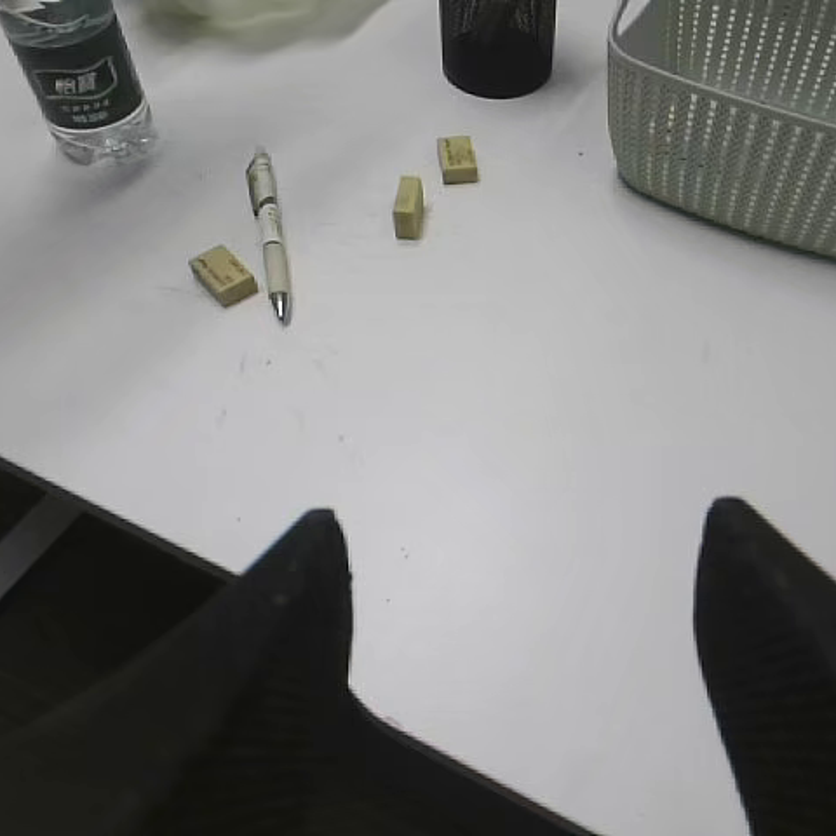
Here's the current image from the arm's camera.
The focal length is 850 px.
<question>Which object has less sideways clearance from the picture's right border, the yellow eraser at pixel (216, 269) or the small olive-tan eraser at pixel (411, 190)?
[A] the yellow eraser
[B] the small olive-tan eraser</question>
<answer>B</answer>
<question>If the two objects switched spots, which would shift right in the camera's view, the yellow eraser at pixel (216, 269) or the small olive-tan eraser at pixel (411, 190)?
[A] the small olive-tan eraser
[B] the yellow eraser</question>
<answer>B</answer>
<question>If the camera swivels sideways, in which direction, left or right, is the basket at pixel (798, 122) lost before it is ever centred?
[A] right
[B] left</question>
<answer>B</answer>
